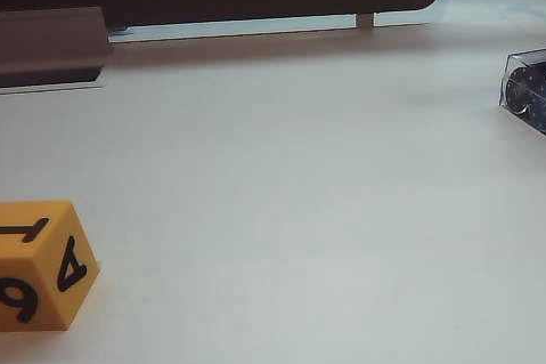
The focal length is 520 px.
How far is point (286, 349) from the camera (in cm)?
26.4
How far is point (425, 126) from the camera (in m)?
0.469
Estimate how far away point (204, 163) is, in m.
0.419
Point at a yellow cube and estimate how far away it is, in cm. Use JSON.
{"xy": [38, 273], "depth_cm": 25.3}
